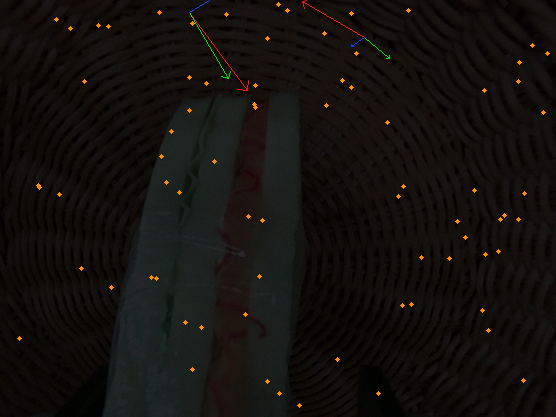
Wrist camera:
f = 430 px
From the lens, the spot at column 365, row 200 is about 188 millimetres away.
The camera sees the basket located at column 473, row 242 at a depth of 189 millimetres.
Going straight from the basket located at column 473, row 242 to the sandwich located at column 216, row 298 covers 124 millimetres.
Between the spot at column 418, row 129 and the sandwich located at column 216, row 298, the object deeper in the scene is the spot at column 418, row 129.
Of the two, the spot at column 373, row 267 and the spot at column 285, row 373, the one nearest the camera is the spot at column 285, row 373.
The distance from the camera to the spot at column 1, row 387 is 196 millimetres.
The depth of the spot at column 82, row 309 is 204 millimetres.
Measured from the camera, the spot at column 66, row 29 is 174 millimetres away.
